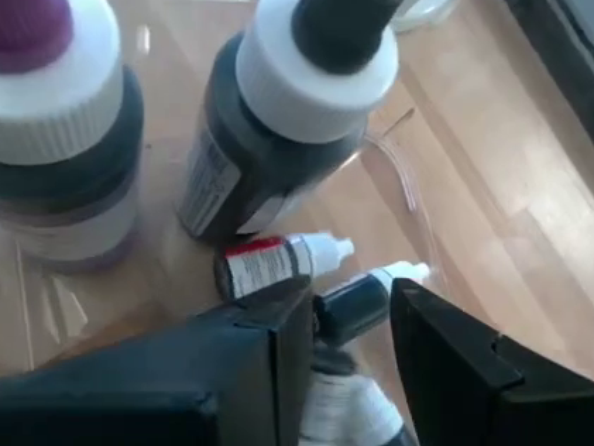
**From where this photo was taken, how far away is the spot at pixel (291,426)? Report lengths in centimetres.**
7.6 cm

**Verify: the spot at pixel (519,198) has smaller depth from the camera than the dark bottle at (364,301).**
no

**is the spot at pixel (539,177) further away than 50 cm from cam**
no

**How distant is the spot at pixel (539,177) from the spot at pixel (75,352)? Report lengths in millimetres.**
218 mm

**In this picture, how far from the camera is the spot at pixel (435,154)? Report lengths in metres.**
0.209 m

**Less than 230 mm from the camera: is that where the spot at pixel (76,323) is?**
yes

